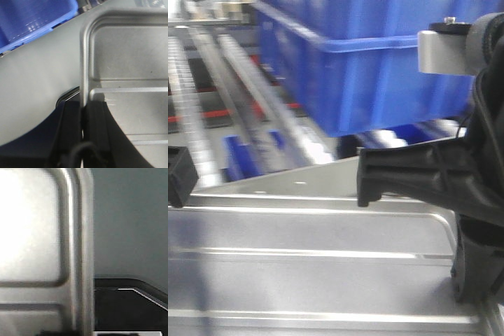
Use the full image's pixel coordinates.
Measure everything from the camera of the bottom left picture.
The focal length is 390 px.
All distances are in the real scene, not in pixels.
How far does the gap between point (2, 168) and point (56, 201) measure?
1.8cm

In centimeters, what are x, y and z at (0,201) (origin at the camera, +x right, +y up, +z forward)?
(-2.4, 1.5, 11.5)

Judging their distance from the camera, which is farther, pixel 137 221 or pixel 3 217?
pixel 137 221

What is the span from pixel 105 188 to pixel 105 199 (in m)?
0.043

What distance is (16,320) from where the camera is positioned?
0.126 meters

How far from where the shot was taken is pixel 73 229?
0.119 metres

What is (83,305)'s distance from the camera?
0.124 metres

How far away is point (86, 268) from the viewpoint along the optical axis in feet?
0.402

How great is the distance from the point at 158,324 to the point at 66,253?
41.14 inches

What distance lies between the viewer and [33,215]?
11.7 centimetres

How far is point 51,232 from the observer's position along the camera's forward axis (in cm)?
11.8

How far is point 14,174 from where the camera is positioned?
0.115 m

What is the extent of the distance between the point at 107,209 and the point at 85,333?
3.846 ft

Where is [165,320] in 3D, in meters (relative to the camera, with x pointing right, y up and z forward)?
(0.235, -0.199, 1.139)

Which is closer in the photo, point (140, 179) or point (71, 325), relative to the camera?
point (71, 325)

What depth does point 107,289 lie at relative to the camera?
1174 millimetres

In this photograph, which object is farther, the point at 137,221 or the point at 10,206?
the point at 137,221

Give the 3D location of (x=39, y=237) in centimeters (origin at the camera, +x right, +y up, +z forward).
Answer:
(-1.3, 0.4, 11.8)

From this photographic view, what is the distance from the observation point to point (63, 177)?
4.56 inches

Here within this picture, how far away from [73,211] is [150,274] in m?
0.902

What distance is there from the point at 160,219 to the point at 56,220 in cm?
83.4
